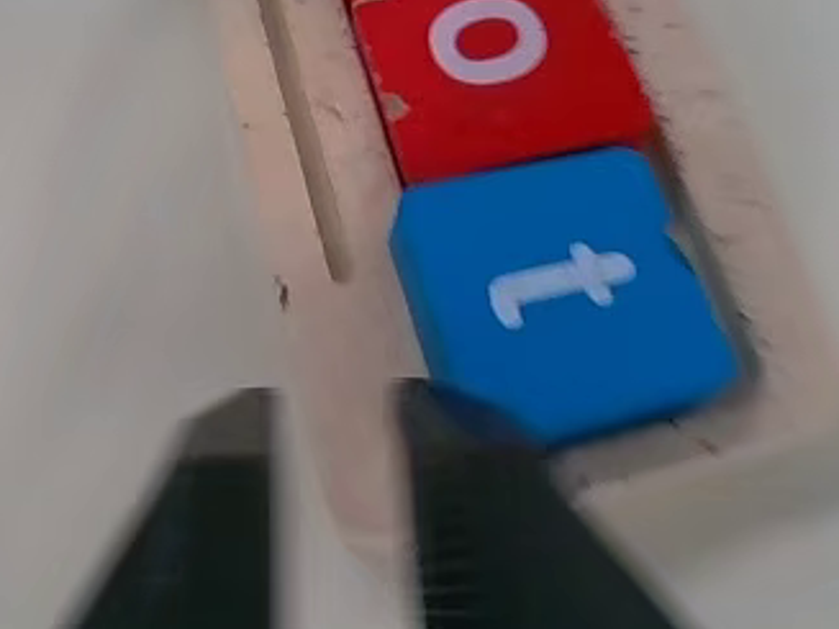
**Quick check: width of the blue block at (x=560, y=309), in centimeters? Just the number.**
3

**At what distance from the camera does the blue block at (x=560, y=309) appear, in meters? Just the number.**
0.11

